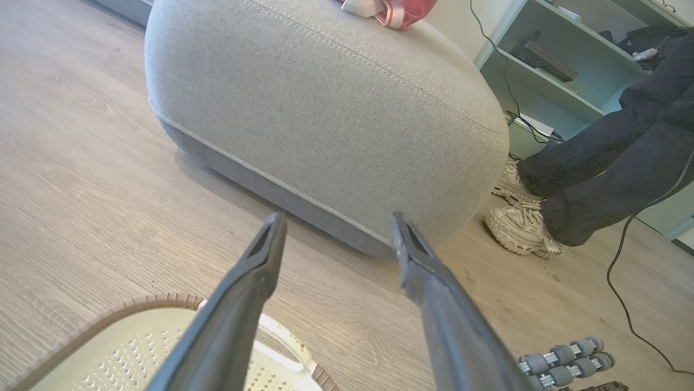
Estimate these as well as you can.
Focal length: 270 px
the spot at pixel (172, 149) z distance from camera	55 centimeters
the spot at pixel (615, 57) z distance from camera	122 centimeters
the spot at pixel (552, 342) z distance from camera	57 centimeters
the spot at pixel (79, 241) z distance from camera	36 centimeters
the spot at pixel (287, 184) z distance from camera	43 centimeters
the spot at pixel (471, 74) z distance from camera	39 centimeters
